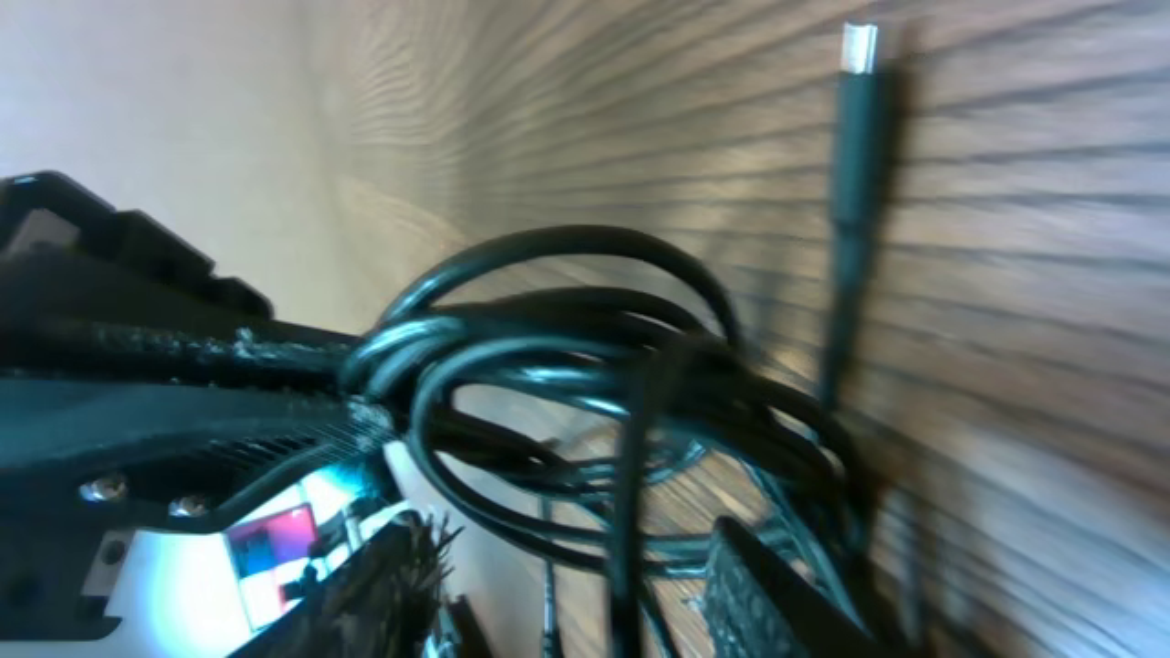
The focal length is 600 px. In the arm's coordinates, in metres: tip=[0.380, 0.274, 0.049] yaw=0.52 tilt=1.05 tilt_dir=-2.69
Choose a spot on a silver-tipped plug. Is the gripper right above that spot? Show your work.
Silver-tipped plug: pixel (860, 48)
Spot straight below the gripper: (753, 473)
Offset right in the image ≈ -0.006 m (as if seen from straight overhead; perspective puts the point's pixel right of the landing spot)
Offset up in the image ≈ 0.075 m
Image right, in the arm's axes = (cos(yaw), sin(yaw)) = (cos(0.52), sin(0.52)) = (0.868, 0.497)
Image up, in the arm's axes = (-sin(yaw), cos(yaw)) = (-0.497, 0.868)
Move = offset right × image right + offset up × image up = -0.006 × (0.868, 0.497) + 0.075 × (-0.497, 0.868) = (-0.042, 0.062) m
Target = tip + move = (0.380, 0.274) + (-0.042, 0.062) = (0.338, 0.336) m
Distance to move = √((-0.042)² + 0.062²) = 0.075 m
Lined up (within 0.02 m)? 0.075 ≥ 0.02, so no
